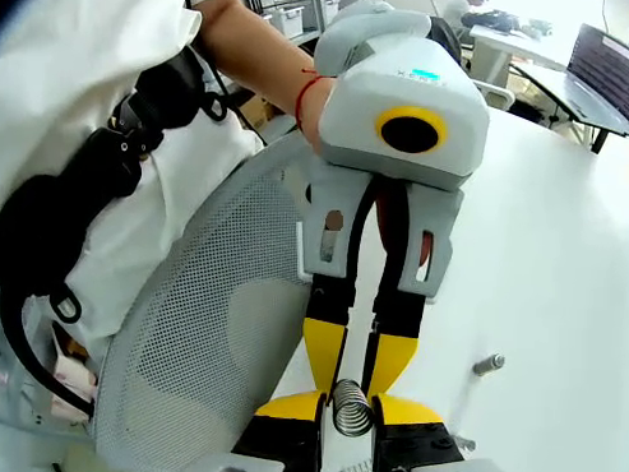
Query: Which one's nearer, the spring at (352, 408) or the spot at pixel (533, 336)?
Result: It's the spring at (352, 408).
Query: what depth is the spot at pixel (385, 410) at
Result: It's about 8.3 cm away.
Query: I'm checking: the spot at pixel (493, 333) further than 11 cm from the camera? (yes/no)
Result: Yes.
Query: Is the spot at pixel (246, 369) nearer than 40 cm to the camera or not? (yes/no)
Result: Yes.
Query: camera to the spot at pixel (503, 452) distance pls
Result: It's roughly 16.4 cm from the lens.
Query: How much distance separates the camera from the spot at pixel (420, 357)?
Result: Around 25.4 cm.
